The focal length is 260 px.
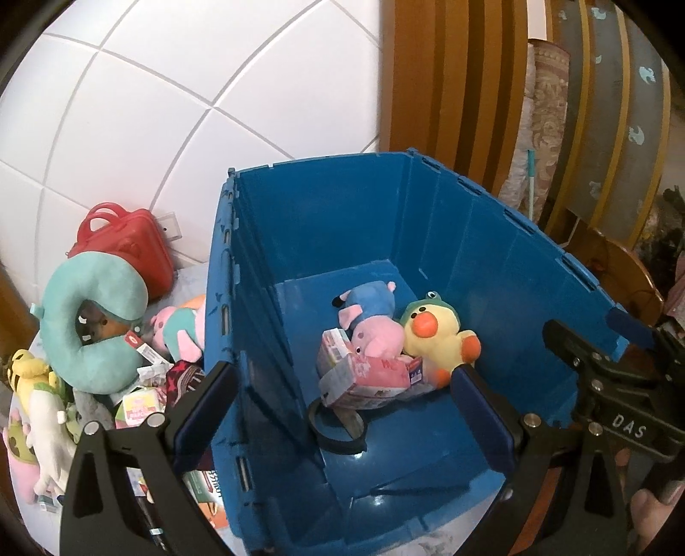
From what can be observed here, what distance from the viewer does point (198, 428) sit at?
7.4cm

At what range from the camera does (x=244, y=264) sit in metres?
0.298

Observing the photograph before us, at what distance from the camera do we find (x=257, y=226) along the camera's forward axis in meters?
0.532

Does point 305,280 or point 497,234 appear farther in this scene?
point 305,280

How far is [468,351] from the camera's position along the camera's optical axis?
391mm

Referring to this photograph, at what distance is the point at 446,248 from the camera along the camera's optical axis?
47.2cm

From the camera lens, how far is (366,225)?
0.622m

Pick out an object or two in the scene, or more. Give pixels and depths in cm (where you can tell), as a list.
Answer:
- dark strap (338, 428): 39.4 cm
- deep blue crate (505, 257): 33.8 cm
- red case (129, 248): 46.2 cm
- yellow duck plush (437, 338): 42.7 cm
- teal neck pillow (60, 320)
- pink toy box (368, 379): 34.3 cm

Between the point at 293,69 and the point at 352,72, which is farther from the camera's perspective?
the point at 352,72

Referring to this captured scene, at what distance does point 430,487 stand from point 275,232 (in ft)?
1.892

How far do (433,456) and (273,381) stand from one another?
0.983ft

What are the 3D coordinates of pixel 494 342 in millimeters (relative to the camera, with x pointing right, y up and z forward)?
(257, -90, 384)

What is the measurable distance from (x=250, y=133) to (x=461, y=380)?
692mm

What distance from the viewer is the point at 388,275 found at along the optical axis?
663 millimetres

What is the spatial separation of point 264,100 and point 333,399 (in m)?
0.669

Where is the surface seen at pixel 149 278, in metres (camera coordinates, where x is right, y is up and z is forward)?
(-0.487, 0.027, 0.537)

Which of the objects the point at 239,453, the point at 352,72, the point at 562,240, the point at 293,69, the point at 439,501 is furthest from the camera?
the point at 562,240

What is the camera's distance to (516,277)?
0.324m
